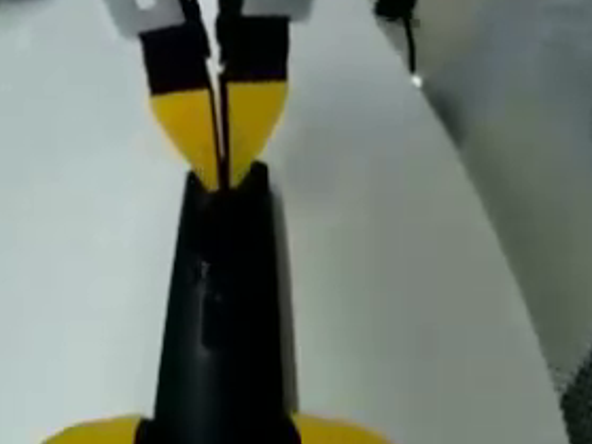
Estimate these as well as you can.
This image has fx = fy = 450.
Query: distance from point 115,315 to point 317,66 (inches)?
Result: 8.9
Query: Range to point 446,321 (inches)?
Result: 6.3
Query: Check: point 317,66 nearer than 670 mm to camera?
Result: yes
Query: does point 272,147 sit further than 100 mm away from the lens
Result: yes
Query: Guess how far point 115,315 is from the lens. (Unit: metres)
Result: 0.155
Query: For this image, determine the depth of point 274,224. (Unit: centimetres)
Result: 19.3
